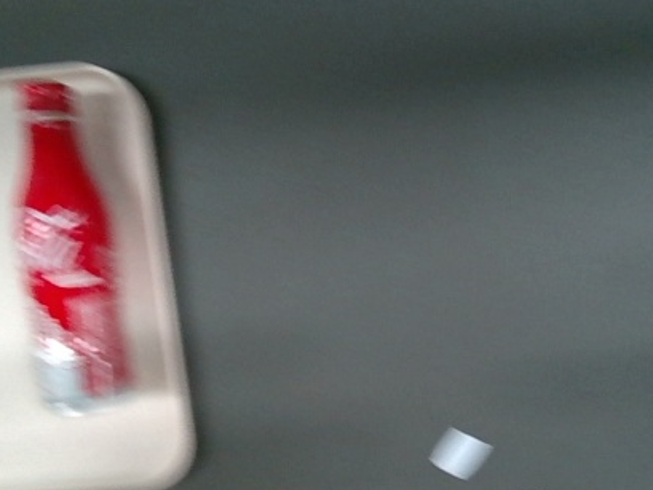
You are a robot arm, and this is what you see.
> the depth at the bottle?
Approx. 13.8 inches
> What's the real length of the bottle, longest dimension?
Approx. 7.7 inches
